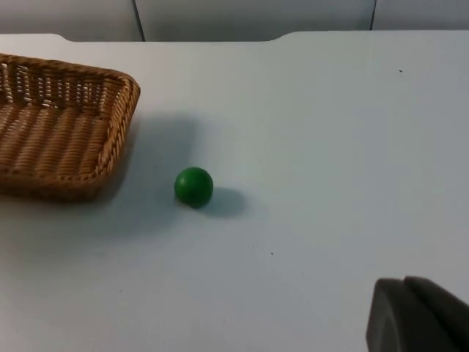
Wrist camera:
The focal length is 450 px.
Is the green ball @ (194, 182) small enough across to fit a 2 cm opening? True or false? false
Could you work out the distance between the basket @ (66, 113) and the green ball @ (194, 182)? about 23.9 cm
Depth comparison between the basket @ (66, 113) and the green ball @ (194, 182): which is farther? the basket
